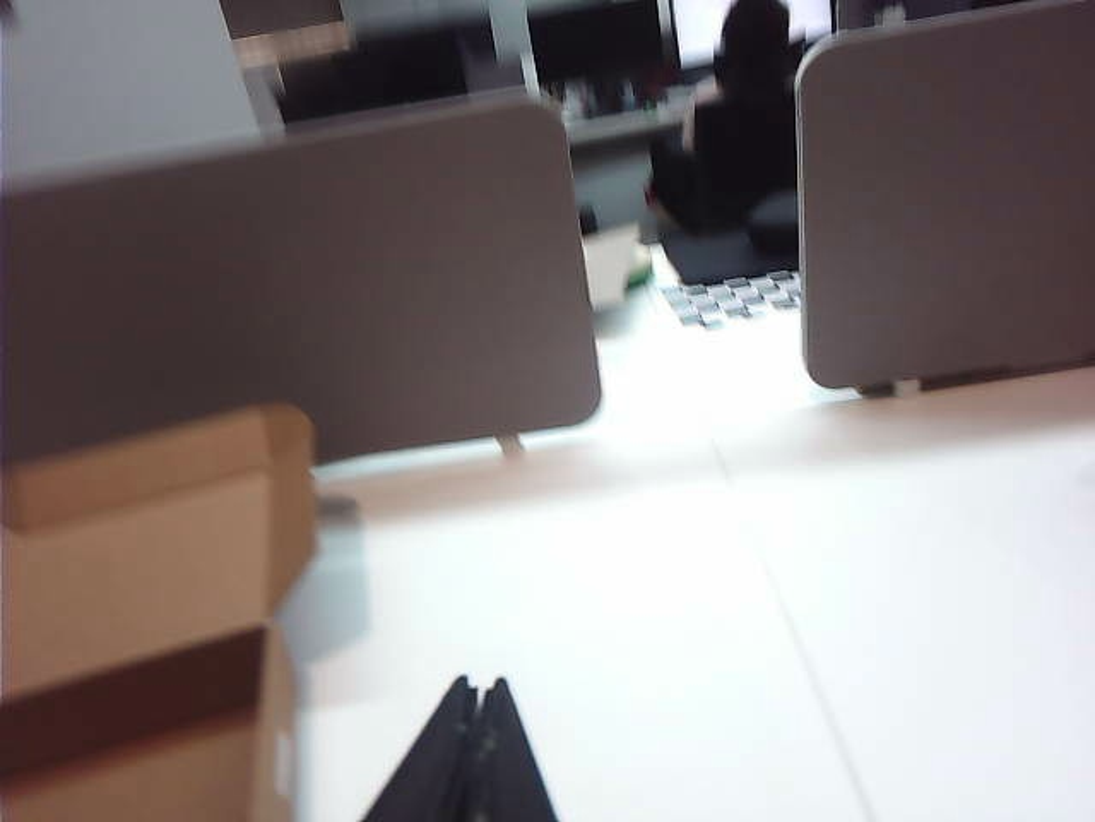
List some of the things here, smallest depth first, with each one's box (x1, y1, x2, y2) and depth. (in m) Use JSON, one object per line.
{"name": "brown cardboard box", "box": [0, 406, 315, 822], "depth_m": 0.499}
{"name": "gray desk divider panel", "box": [797, 0, 1095, 387], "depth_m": 0.676}
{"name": "gray desk divider panel", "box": [3, 101, 601, 461], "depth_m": 0.703}
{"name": "checkered board", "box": [662, 271, 801, 329], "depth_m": 1.107}
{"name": "black office chair", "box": [746, 188, 799, 259], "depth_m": 1.220}

